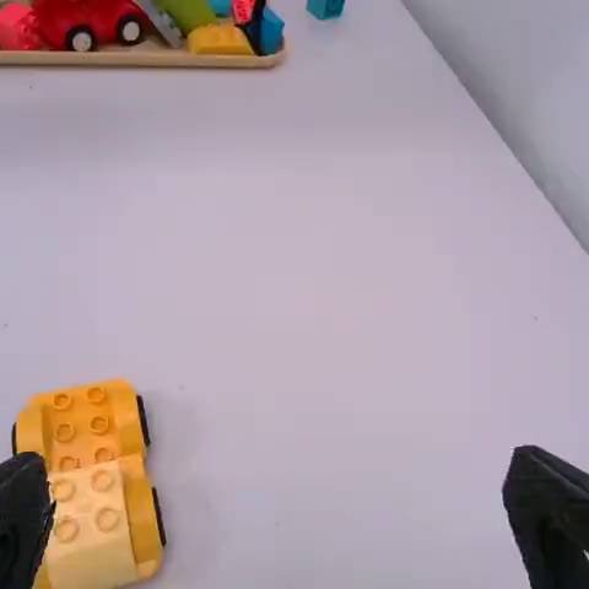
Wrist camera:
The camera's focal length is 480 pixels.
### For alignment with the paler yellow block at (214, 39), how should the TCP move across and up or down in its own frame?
left 6.1 cm, up 9.6 cm

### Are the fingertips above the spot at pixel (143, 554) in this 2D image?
yes

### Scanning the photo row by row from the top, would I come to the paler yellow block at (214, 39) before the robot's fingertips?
yes

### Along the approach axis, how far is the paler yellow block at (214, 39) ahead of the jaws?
43.4 cm

